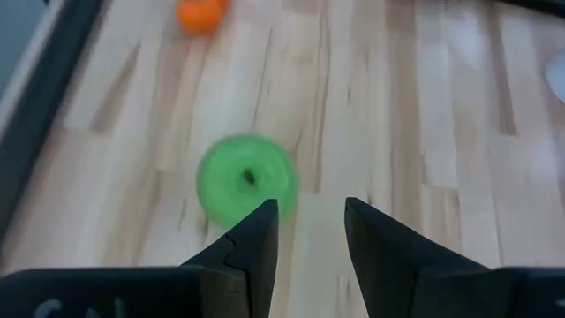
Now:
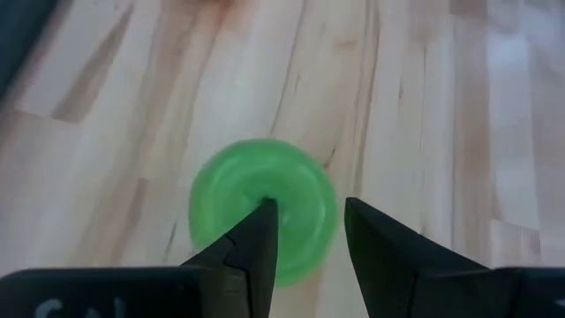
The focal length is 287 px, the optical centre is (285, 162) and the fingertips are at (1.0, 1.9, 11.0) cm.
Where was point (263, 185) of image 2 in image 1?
[248, 171]
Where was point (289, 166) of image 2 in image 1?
[265, 155]
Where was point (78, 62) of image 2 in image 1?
[103, 87]
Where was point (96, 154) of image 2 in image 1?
[123, 155]
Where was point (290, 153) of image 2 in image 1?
[266, 145]
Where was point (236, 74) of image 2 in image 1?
[222, 88]
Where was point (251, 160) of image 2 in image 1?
[238, 152]
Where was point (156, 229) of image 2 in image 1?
[171, 208]
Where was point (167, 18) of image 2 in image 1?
[166, 50]
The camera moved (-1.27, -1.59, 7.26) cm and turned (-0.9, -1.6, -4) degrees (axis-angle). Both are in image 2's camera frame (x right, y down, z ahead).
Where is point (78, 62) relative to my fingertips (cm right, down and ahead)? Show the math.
In image 1: (103, 87)
Lens distortion: small
With the camera's turn undone = (103, 87) rotated by (0.9, 1.6, 4) degrees = (119, 71)
Disparity in x = 119 - 78 = 41 px
Pixels from centre = 119 - 285 = -166 px
Depth = (focal length * move right - pixels from centre * move ahead) / disparity = (287 * (-1.27) - (-166) * 7.26) / 41 = (-364.49 - (-1205.16)) / 41 = 840.67 / 41 = 20.5 cm
Right of the camera ≈ -15.0 cm
Down from the camera ≈ -7.3 cm
Offset = (right, down, depth) - fingertips = (-15.0, -7.3, 20.5) - (1.0, 1.9, 11.0) = (-16.0, -9.2, 9.5) cm
If I closed now, would that point be between the fingertips? no
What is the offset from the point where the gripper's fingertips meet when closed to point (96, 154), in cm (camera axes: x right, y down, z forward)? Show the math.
In image 1: (123, 155)
Lens distortion: small
With the camera's turn undone = (123, 155) rotated by (0.9, 1.6, 4) degrees = (134, 140)
Disparity in x = 134 - 96 = 38 px
Pixels from centre = 134 - 285 = -151 px
Depth = (focal length * move right - pixels from centre * move ahead) / disparity = (287 * (-1.27) - (-151) * 7.26) / 38 = (-364.49 - (-1096.26)) / 38 = 731.77 / 38 = 19.3 cm
Right of the camera = (x - centre x) * depth / focal length = (96 - 285) * 19.3 / 287 = -12.7 cm
Down from the camera = (y - centre y) * depth / focal length = (154 - 162) * 19.3 / 287 = -0.5 cm
Offset = (right, down, depth) - fingertips = (-12.7, -0.5, 19.3) - (1.0, 1.9, 11.0) = (-13.7, -2.4, 8.3) cm
If I closed now, would that point be between the fingertips? no
